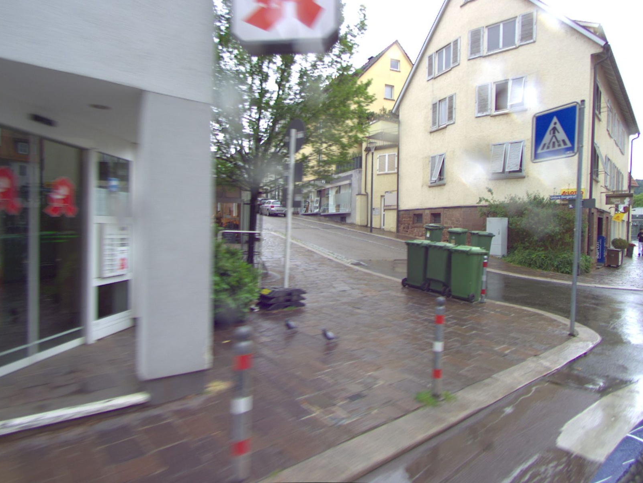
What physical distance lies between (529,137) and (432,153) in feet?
16.2

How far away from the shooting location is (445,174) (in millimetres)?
19574

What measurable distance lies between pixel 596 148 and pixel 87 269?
18564 mm

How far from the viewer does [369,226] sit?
26021mm

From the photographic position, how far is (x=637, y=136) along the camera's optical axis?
2677cm

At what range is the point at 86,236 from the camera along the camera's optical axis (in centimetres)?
436

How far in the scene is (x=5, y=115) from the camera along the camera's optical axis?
333 centimetres

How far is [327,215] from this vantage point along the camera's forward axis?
32.9 meters

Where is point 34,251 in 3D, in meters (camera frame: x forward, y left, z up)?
(3.70, 2.66, -0.09)

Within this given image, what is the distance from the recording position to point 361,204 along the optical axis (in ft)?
90.2

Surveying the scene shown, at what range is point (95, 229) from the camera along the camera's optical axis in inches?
175

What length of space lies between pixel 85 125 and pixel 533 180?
54.5 ft

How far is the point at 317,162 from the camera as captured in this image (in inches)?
332

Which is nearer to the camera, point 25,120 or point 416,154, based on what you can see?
point 25,120

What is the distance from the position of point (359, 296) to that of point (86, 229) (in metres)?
5.05

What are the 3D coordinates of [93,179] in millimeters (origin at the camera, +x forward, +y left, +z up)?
(4410, 2533, 665)

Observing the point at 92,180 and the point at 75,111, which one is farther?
the point at 92,180

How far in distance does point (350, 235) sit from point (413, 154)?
5.76 metres

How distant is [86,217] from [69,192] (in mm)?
314

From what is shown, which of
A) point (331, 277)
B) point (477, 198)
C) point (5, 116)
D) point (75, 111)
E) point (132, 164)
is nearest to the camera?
point (5, 116)

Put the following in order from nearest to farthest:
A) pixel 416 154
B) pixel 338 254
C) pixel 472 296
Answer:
pixel 472 296 < pixel 338 254 < pixel 416 154

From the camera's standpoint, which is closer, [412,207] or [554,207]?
[554,207]

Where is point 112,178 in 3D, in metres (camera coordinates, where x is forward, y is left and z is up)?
(17.32, 9.12, 2.64)
